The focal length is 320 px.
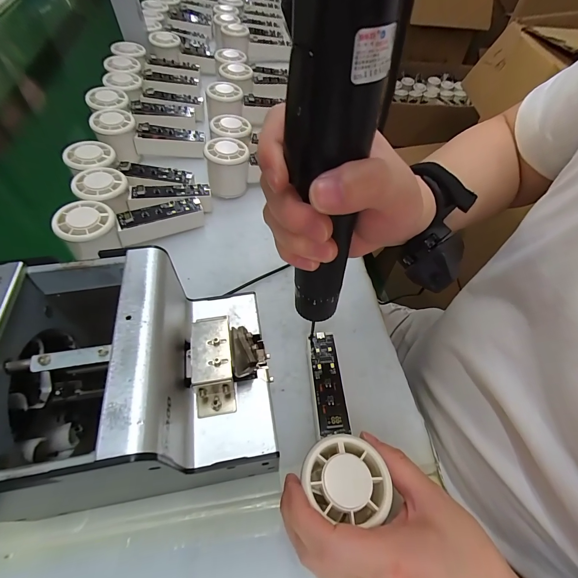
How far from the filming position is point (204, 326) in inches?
8.47

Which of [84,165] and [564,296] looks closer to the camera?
[564,296]

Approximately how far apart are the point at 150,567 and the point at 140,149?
0.48m

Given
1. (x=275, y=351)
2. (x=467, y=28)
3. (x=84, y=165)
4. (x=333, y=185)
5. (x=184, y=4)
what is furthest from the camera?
(x=467, y=28)

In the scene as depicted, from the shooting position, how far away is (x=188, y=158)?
488 millimetres

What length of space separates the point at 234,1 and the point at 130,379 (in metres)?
0.95

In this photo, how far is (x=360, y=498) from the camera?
193 mm

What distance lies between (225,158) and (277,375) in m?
0.27

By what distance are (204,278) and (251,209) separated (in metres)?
0.12

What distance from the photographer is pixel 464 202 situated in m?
0.23

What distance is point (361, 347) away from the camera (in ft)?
1.05

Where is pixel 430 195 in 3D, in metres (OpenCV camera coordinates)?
(0.098, -0.065, 0.219)

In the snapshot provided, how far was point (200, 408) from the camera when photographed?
0.21 metres

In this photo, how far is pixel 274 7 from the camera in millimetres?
827

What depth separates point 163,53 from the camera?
599 mm

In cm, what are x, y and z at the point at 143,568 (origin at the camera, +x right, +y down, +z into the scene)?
(-10.1, 19.4, 22.0)

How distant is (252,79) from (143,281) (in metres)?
0.51

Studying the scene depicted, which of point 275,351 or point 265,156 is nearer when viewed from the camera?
point 265,156

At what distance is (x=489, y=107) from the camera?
97.3 centimetres

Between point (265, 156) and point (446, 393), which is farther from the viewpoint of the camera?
point (446, 393)

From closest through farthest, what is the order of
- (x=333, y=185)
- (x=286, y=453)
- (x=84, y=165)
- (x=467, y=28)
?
(x=333, y=185), (x=286, y=453), (x=84, y=165), (x=467, y=28)

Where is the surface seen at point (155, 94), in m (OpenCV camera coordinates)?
(-0.222, -0.323, 0.524)

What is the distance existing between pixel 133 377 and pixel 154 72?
0.62m
